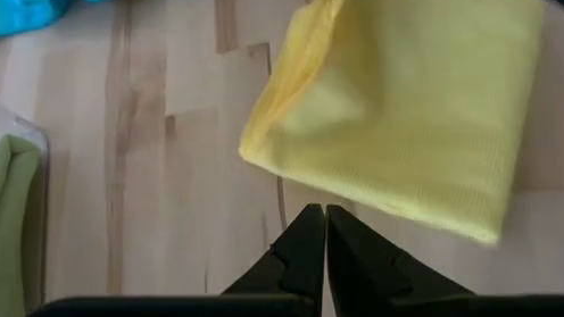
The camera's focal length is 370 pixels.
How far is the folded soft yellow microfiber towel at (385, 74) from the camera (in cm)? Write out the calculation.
Physical size ≈ 15.3 cm
Edges: (284, 42), (524, 119)
Apparent size = √((524 − 284)² + (119 − 42)²) = 252 px
Depth = focal length × physical size ÷ apparent size = 370 × 15.3 ÷ 252 = 22.5 cm
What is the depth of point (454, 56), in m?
0.224
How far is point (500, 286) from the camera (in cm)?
18.9
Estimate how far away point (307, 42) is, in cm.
23.7
